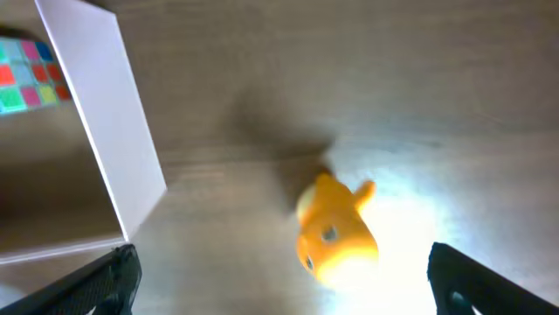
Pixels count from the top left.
How far does the colourful puzzle cube sit to either side of the jaws? (Unit: centimeters)
=> For the fingers to line up with the colourful puzzle cube, the hand should shift 21.3 cm left.
up or down in the cam view to aim at the colourful puzzle cube
=> In my own camera frame, to point at the colourful puzzle cube I have to go up.
Please estimate how far the colourful puzzle cube lies ahead of the gripper tips along its pointing axis. (Unit: centimeters)
=> To be level with the colourful puzzle cube, the gripper must still advance 17.3 cm.
